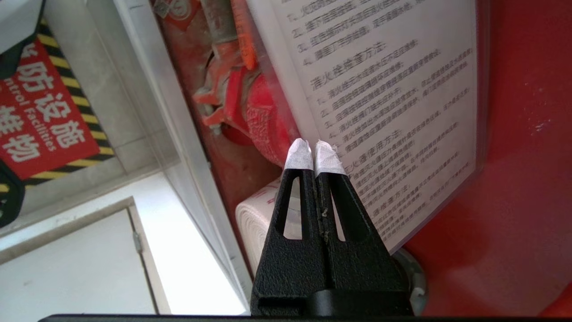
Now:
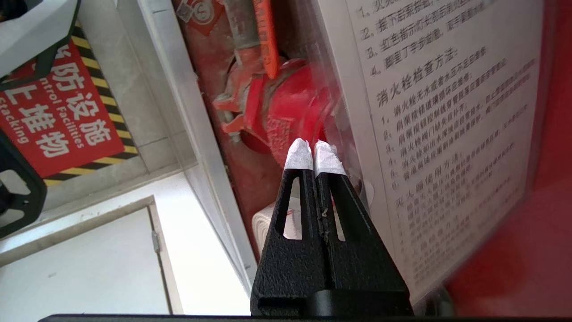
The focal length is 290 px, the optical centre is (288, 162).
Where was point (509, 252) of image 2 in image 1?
[470, 223]
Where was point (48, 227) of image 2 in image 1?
[20, 235]
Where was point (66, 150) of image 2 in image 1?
[36, 153]
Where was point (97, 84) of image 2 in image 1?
[67, 84]
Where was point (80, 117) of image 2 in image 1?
[51, 118]
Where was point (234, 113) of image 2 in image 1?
[214, 106]
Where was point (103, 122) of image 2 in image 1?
[75, 123]
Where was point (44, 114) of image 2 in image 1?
[10, 116]
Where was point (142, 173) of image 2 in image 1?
[120, 174]
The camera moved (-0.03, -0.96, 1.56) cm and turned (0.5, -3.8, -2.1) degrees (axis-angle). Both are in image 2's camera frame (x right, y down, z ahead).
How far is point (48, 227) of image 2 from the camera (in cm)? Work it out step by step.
Same point in image 1: (20, 235)
Lens distortion: small
Corrected for the turn = (20, 235) rotated by (-0.5, 3.8, 2.1) degrees = (51, 225)
Disparity in x = 51 - 48 = 3 px, too small to triangulate
Depth ≈ 119.6 cm
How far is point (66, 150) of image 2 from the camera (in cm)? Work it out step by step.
Same point in image 1: (36, 153)
Lens distortion: small
Corrected for the turn = (36, 153) rotated by (-0.5, 3.8, 2.1) degrees = (68, 148)
Disparity in x = 68 - 66 = 2 px, too small to triangulate
Depth ≈ 126.4 cm
